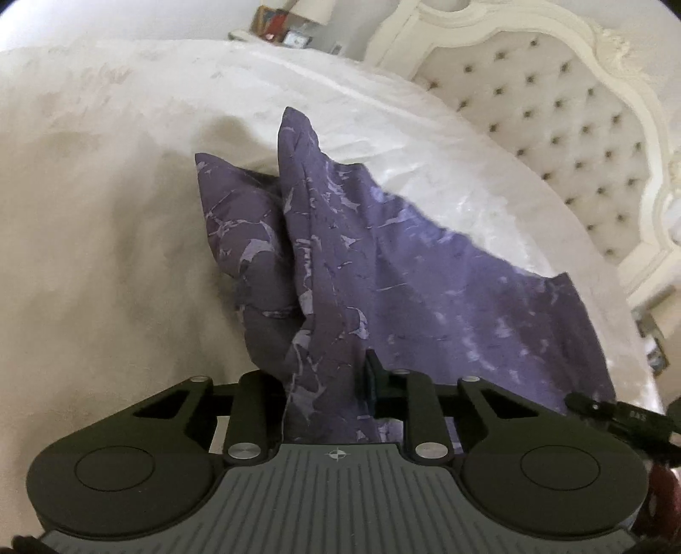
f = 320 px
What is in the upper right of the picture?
It is a cream tufted headboard with a carved frame.
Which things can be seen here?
Purple patterned cloth, black gripper, pale bedspread, tufted headboard, lamp
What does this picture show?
A black gripper is holding a patterned purple piece of fabric over a pale bed in a bedroom.
How far away from the viewer does the spot at pixel column 201, row 146 sit? Tell me briefly.
Maybe 26.0 cm.
Is the gap between the camera and the tufted headboard at column 553, row 119 smaller than 200 cm? True or false?
true
